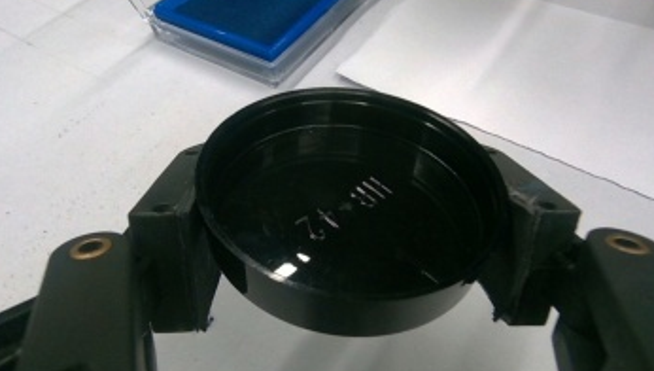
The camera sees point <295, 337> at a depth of 130 mm.
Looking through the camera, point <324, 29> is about 215 mm away.
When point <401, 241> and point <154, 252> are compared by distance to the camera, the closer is point <154, 252>.
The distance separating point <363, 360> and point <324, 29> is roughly 162 mm.
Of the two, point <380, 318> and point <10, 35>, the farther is point <10, 35>.
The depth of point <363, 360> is 125 mm.
